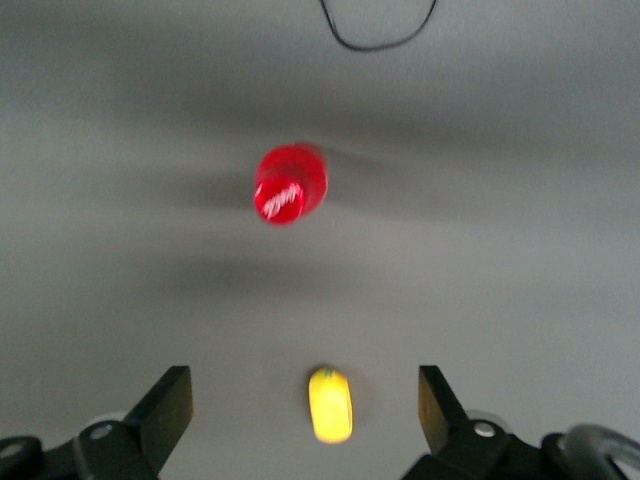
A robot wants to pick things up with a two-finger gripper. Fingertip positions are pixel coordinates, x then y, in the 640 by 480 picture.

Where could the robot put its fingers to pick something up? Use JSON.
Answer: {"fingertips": [[301, 400], [359, 395]]}

